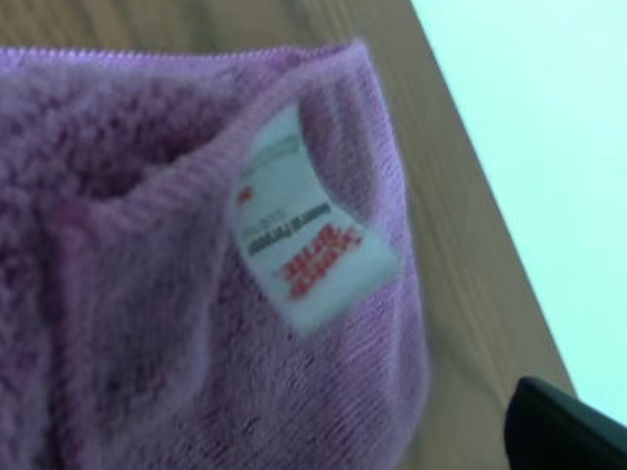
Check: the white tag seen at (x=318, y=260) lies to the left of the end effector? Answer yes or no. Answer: no
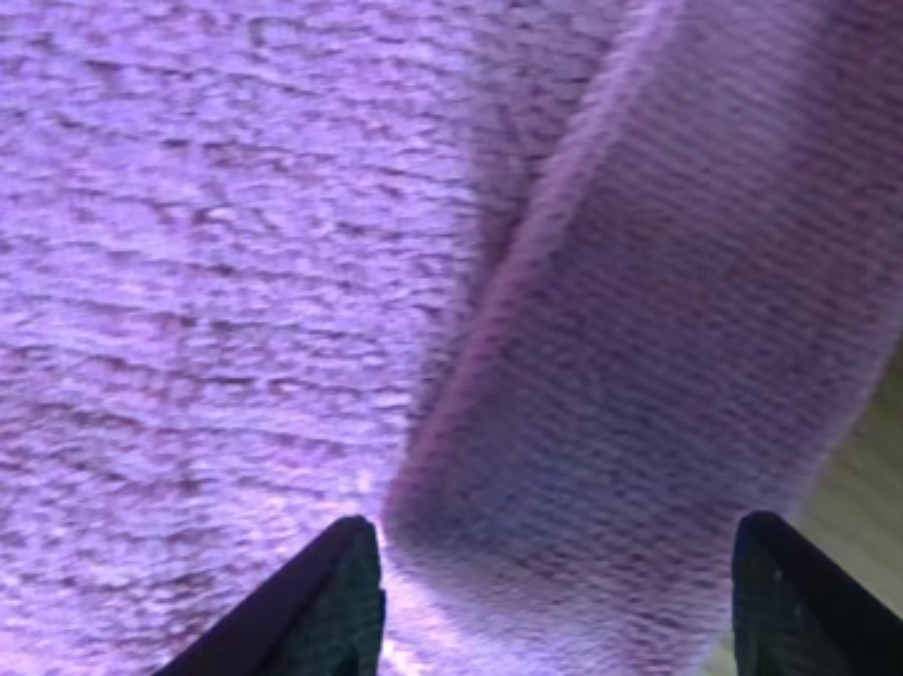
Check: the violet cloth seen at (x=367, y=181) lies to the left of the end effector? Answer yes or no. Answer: yes
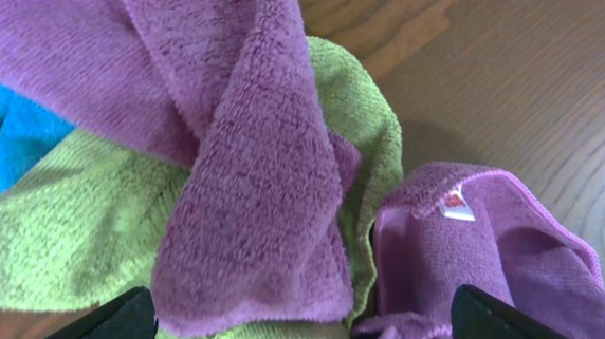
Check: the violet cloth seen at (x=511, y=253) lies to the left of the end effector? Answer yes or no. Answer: no
